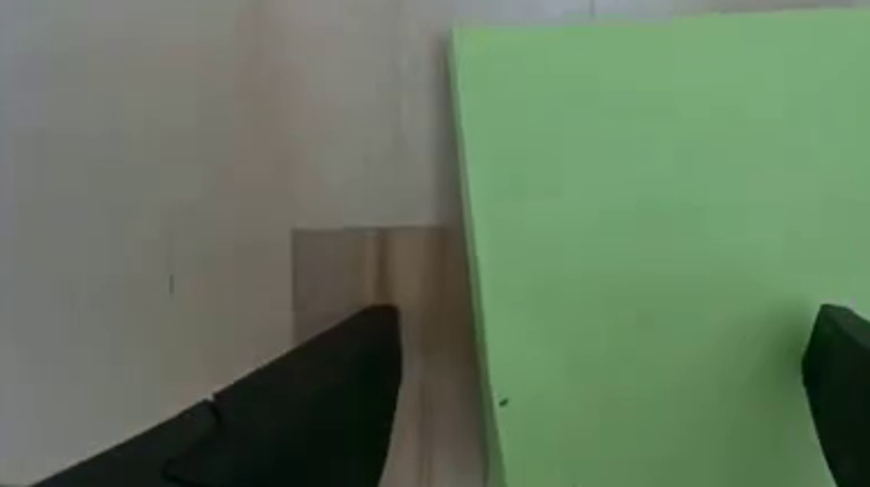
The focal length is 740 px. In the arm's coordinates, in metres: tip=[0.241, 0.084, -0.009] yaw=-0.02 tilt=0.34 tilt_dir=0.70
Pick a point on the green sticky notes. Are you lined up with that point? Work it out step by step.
Green sticky notes: pixel (699, 282)
Going straight down, the gripper lands at: (608, 336)
Gap right in the picture ~ 0.012 m
Gap up in the picture ~ 0.008 m
Picture right, in the arm's axes = (cos(yaw), sin(yaw)) = (cos(-0.02), sin(-0.02)) = (1.000, -0.020)
Picture up, in the arm's axes = (-sin(yaw), cos(yaw)) = (0.020, 1.000)
Move = gap right * picture right + gap up * picture up = 0.012 * (1.000, -0.020) + 0.008 * (0.020, 1.000) = (0.012, 0.008) m
New position = tip + move = (0.241, 0.084) + (0.012, 0.008) = (0.253, 0.092) m
Distance to move = sqrt(0.012**2 + 0.008**2) = 0.014 m
Lined up (within 0.02 m)? 0.014 < 0.02, so yes
